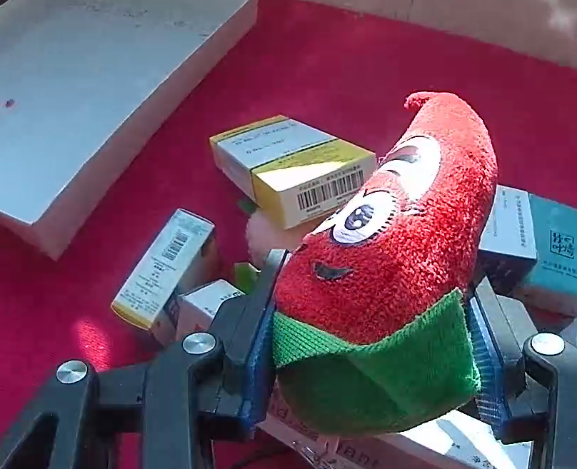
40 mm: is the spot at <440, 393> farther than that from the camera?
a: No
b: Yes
b
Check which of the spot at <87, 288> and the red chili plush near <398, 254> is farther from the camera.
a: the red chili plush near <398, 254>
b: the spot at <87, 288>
b
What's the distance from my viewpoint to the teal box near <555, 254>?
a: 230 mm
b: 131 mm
a
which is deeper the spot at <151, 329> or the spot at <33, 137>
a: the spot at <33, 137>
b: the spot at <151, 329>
a
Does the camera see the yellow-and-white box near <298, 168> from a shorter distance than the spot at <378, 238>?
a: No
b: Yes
a
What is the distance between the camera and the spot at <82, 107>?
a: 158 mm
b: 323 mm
b
